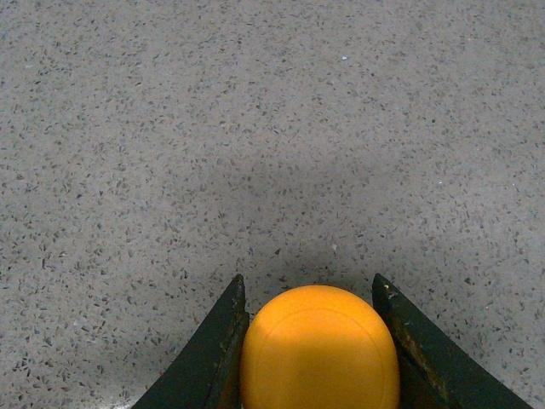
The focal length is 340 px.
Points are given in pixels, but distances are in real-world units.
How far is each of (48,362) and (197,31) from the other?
0.608ft

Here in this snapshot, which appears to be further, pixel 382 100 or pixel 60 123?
pixel 382 100

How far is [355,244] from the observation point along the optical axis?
0.534 ft

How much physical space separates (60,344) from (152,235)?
0.189 feet

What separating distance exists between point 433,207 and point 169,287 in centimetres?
13.4

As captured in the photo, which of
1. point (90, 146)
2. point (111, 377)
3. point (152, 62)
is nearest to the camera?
point (111, 377)

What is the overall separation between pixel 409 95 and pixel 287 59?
0.243ft

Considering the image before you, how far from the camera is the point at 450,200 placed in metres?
0.174

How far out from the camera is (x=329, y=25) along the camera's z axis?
211 millimetres

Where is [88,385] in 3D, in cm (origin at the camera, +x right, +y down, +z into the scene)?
(-7.4, 7.1, 13.6)

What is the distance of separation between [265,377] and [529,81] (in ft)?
0.774

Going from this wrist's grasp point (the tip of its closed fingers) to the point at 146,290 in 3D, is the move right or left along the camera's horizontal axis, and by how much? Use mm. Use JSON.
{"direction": "left", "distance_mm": 64}

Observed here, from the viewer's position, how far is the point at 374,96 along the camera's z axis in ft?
0.639

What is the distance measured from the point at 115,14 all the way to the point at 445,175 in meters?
0.210

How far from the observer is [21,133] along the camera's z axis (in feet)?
0.556

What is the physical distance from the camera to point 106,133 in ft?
0.569

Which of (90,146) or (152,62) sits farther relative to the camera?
(152,62)

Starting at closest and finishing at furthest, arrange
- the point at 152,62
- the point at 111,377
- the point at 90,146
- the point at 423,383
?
the point at 423,383 → the point at 111,377 → the point at 90,146 → the point at 152,62

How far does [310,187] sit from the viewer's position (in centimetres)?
17.2

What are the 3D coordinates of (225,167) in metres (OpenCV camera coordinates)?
(-0.024, -0.021, 0.173)

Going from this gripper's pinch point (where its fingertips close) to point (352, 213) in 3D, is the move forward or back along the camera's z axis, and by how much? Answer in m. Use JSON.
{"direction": "forward", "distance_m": 0.066}

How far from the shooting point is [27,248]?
5.93 inches

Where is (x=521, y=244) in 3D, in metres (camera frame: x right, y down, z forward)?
(0.125, 0.018, 0.168)

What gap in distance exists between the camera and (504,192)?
0.178m

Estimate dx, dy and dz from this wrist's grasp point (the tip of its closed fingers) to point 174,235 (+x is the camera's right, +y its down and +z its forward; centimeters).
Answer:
(-5.4, -0.9, 5.7)

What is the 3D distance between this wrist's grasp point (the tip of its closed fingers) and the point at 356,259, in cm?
6.6

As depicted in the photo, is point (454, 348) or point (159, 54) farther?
point (159, 54)
